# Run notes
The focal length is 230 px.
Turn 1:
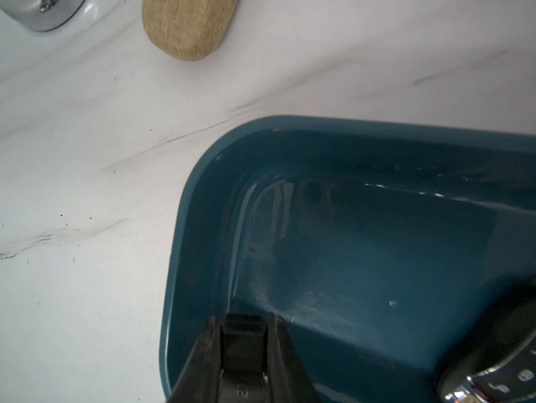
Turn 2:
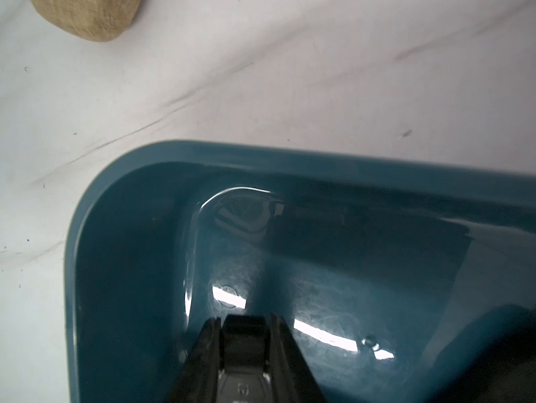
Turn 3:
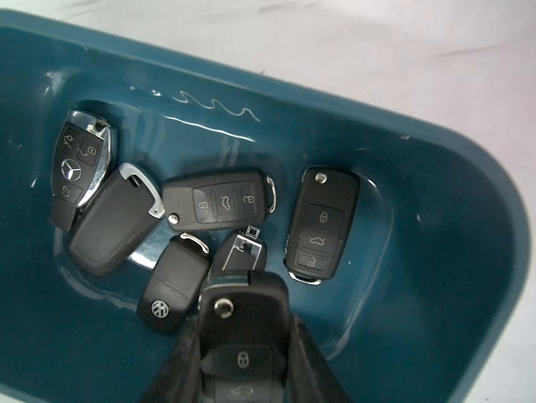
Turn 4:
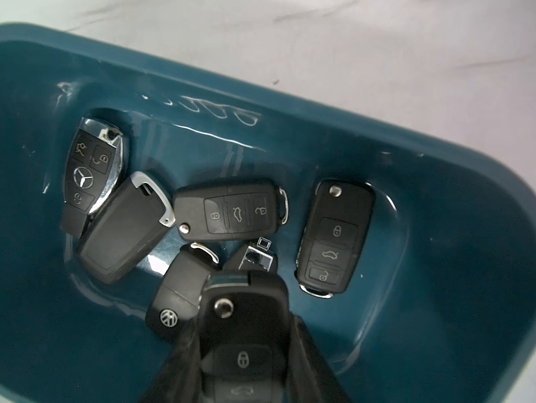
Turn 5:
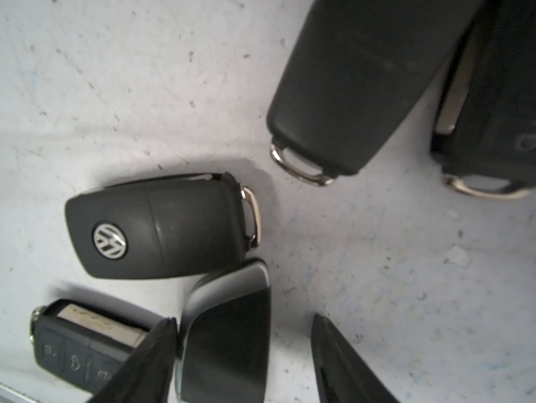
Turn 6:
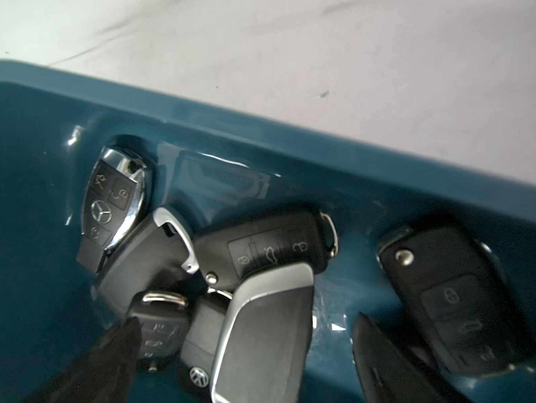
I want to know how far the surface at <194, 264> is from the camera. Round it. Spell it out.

Twelve centimetres.

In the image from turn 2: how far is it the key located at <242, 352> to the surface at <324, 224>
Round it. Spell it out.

Seven centimetres.

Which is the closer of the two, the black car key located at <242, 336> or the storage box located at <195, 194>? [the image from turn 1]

The black car key.

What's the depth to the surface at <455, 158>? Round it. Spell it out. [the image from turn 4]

Eight centimetres.

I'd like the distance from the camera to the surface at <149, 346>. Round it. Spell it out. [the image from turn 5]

Seven centimetres.

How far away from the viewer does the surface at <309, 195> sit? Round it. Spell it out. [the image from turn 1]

Sixteen centimetres.

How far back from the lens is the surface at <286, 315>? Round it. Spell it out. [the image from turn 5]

Ten centimetres.

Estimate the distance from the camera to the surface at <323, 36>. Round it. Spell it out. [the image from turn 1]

Sixteen centimetres.

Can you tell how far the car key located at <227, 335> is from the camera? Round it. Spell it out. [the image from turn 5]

Eight centimetres.

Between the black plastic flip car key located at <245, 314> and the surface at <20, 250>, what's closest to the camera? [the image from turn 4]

The black plastic flip car key located at <245, 314>.

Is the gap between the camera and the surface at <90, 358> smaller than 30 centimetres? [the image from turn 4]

Yes.

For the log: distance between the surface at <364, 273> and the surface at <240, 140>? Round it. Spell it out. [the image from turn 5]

Seven centimetres.

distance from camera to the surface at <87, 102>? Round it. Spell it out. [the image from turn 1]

Twenty centimetres.

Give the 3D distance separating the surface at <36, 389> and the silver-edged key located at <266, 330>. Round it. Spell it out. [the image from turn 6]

Thirteen centimetres.

